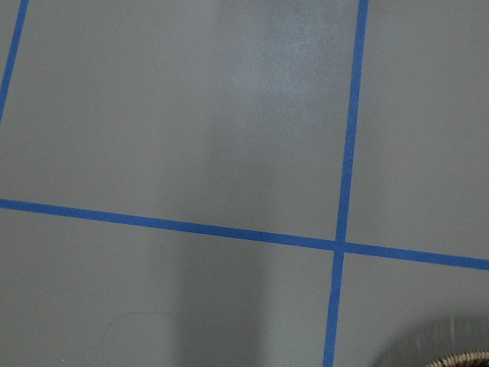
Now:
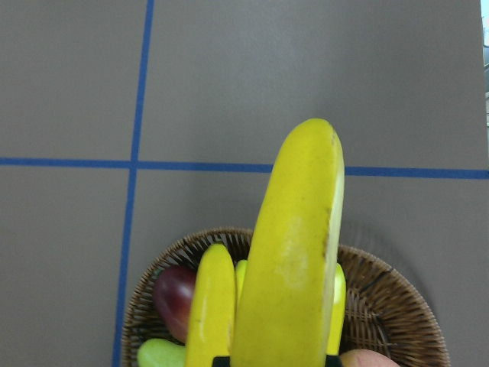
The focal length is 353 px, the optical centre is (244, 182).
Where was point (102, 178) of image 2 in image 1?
[297, 259]
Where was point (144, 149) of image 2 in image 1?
[352, 227]
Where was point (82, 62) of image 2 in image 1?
[266, 106]
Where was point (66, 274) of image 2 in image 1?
out of view
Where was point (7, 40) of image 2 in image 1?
[160, 64]
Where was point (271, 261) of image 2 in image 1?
out of view
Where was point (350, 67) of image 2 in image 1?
out of view
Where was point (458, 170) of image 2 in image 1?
out of view
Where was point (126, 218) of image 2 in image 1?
[330, 313]
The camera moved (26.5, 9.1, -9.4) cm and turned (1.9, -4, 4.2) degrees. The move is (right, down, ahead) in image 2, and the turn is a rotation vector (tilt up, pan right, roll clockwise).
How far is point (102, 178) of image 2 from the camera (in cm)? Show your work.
Same point in image 1: (297, 259)
Lens distortion: small
Without the rotation = (297, 259) rotated by (-1.9, 4, -4.2) degrees = (329, 267)
Parallax in x = 329 − 102 = 227 px
Pixels from centre = 329 − 244 = 85 px
Depth = (focal length × move right − pixels from centre × move ahead) ÷ parallax = (353 × 26.5 − 85 × (-9.4)) ÷ 227 = (9354.5 − (-799)) ÷ 227 = 10153.5 ÷ 227 = 44.7 cm
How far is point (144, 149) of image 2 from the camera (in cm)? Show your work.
Same point in image 1: (352, 227)
Lens distortion: small
Without the rotation = (352, 227) rotated by (-1.9, 4, -4.2) degrees = (384, 231)
Parallax in x = 384 − 144 = 240 px
Pixels from centre = 384 − 244 = 140 px
Depth = (focal length × move right − pixels from centre × move ahead) ÷ parallax = (353 × 26.5 − 140 × (-9.4)) ÷ 240 = (9354.5 − (-1316)) ÷ 240 = 10670.5 ÷ 240 = 44.5 cm
